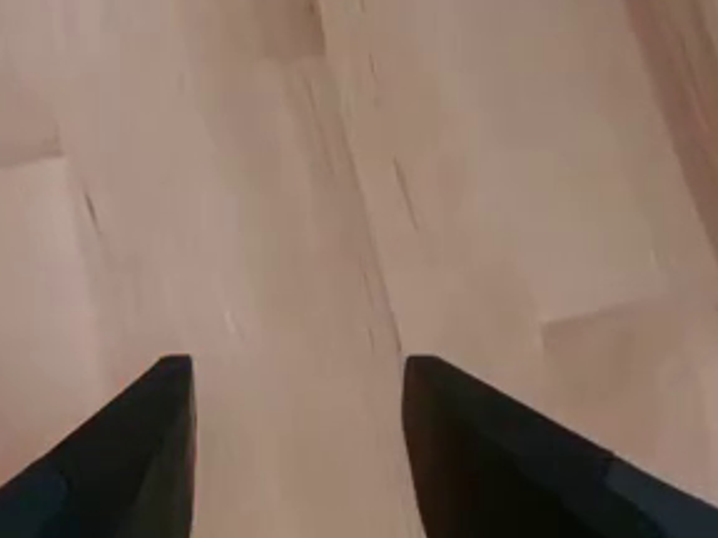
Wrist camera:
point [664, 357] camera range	11.0 inches
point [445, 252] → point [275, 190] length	2.3 inches
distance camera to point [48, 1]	10.0 inches
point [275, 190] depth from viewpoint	10.2 inches
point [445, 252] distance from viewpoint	10.6 inches
